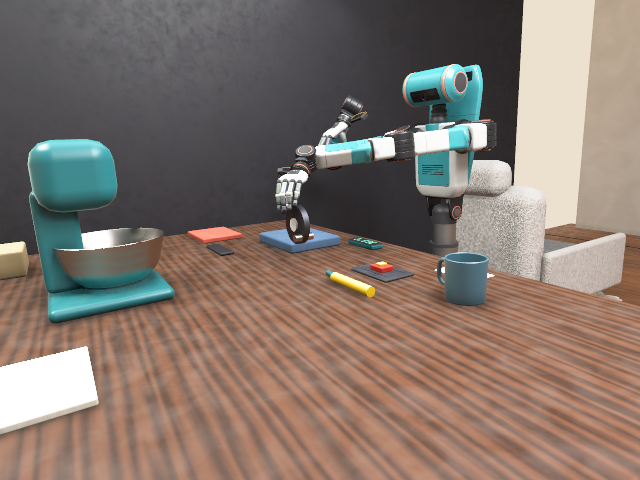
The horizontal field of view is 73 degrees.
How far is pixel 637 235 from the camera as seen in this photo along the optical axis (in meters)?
5.195

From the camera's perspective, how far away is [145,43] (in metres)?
1.734

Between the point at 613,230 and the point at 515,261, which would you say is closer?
the point at 515,261

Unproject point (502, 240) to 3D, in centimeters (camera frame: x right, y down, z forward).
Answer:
(106.2, 0.3, 249.2)

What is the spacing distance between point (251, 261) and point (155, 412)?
0.781 metres

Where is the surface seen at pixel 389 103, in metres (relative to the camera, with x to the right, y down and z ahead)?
(0.395, -0.776, 2.435)

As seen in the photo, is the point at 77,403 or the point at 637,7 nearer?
the point at 77,403

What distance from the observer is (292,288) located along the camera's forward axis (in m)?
1.065

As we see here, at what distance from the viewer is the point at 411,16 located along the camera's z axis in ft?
7.938

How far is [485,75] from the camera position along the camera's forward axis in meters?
2.815

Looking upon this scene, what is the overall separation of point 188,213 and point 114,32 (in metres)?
0.767

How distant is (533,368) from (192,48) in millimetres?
1784

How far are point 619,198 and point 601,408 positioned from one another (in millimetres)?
5863

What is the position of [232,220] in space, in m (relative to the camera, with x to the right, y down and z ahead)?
(-0.419, -0.093, 2.049)

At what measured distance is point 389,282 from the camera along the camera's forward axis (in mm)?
1079

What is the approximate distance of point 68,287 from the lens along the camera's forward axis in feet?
3.309

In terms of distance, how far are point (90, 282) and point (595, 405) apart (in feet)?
3.275

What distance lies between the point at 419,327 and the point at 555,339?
0.751ft

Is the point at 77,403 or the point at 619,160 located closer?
the point at 77,403

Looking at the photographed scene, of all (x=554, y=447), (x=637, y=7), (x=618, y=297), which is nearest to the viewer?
(x=554, y=447)

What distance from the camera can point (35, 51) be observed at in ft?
5.089

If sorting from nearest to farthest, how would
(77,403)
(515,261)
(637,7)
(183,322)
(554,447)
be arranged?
(554,447) < (77,403) < (183,322) < (515,261) < (637,7)

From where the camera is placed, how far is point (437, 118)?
65.87 inches
